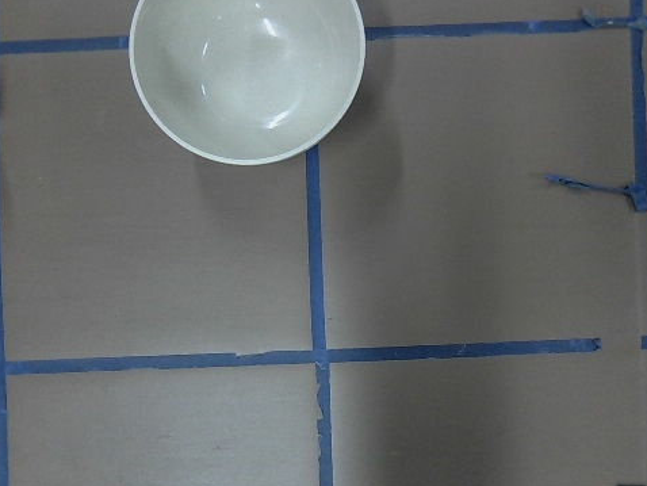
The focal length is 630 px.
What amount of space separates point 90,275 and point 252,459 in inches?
7.11

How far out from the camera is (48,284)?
48.2 centimetres

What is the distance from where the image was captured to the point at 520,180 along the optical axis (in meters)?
0.455

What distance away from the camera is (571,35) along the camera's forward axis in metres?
0.453

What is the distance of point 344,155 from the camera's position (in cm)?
46.5

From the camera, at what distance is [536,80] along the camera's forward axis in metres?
0.455

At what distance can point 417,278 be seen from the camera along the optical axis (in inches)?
18.12

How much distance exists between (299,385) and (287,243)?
0.345 ft

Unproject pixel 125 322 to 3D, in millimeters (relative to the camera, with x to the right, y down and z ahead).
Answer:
(-145, 59, 477)

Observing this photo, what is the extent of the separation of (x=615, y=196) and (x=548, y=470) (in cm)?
20.8

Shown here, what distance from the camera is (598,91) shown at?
45.1cm

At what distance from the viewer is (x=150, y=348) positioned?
1.560 feet

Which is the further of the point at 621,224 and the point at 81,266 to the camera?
the point at 81,266

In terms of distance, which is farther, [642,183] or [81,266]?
[81,266]

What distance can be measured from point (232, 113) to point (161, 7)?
8.1 cm

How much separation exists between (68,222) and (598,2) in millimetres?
418

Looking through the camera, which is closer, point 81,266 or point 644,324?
point 644,324

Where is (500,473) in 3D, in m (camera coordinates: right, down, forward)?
(0.130, 0.170, 0.453)

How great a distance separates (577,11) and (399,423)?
1.073ft

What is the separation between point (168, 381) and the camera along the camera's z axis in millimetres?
473

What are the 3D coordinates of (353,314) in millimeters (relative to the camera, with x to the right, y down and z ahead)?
(22, 53, 463)
